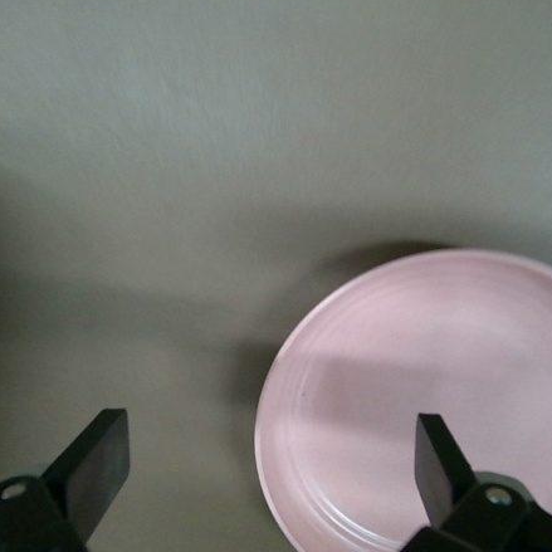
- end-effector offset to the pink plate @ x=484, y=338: 11 cm right, then 1 cm up, then 9 cm forward
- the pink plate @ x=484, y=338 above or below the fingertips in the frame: above
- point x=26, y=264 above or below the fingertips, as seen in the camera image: above
